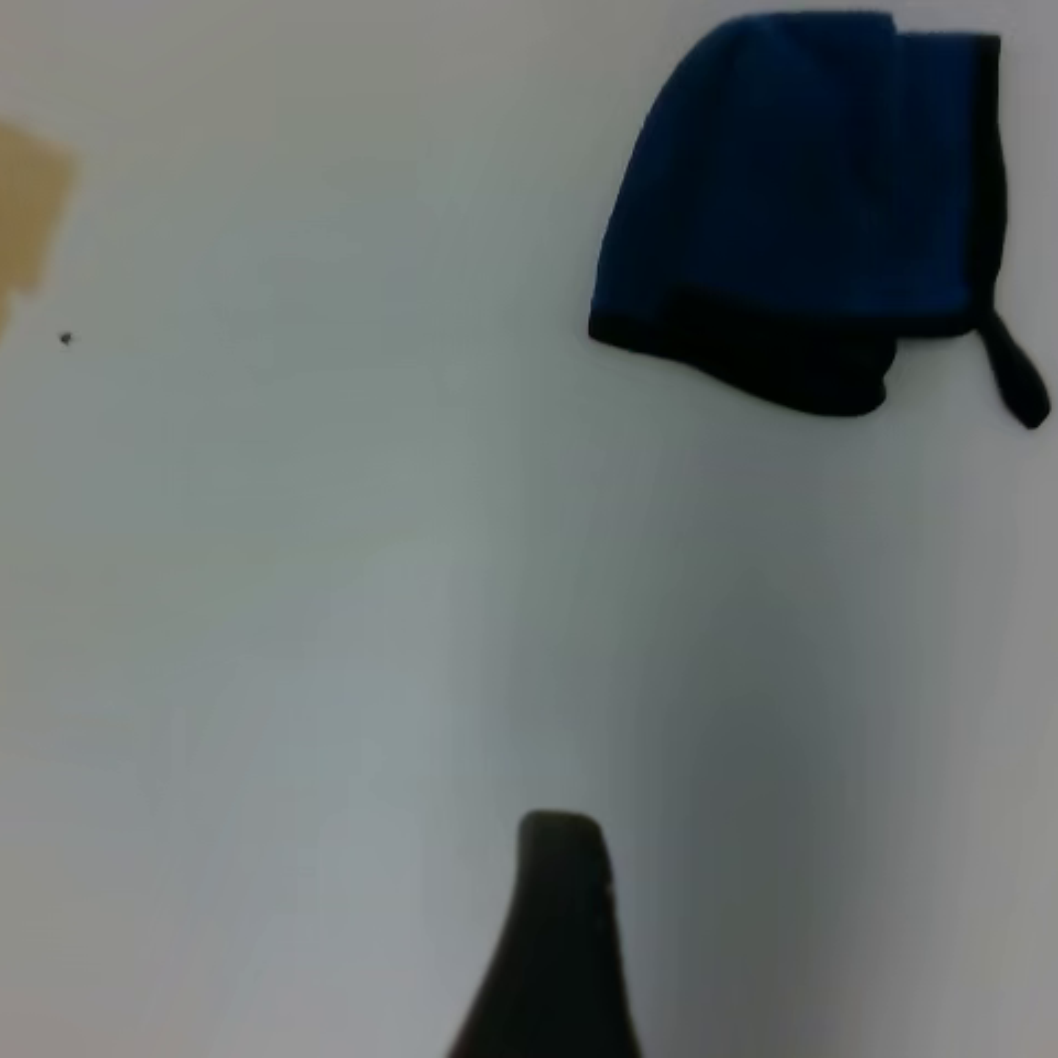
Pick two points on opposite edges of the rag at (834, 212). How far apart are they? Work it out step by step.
Actual span ≈ 13.0 cm
Endpoints: (618, 199), (1005, 223)
Span in pixels = √((1005 − 618)² + (223 − 199)²) = 388 px
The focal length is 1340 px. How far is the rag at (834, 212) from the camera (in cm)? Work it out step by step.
Distance from the camera = focal length × actual span / span in pixels = 1340 × 13.0 / 388 = 44.9 cm
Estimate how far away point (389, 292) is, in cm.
47.0
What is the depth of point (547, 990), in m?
0.09
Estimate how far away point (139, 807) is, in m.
0.45
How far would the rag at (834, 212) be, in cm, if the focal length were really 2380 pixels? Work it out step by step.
Distance from the camera = focal length × actual span / span in pixels = 2380 × 13.0 / 388 = 79.7 cm
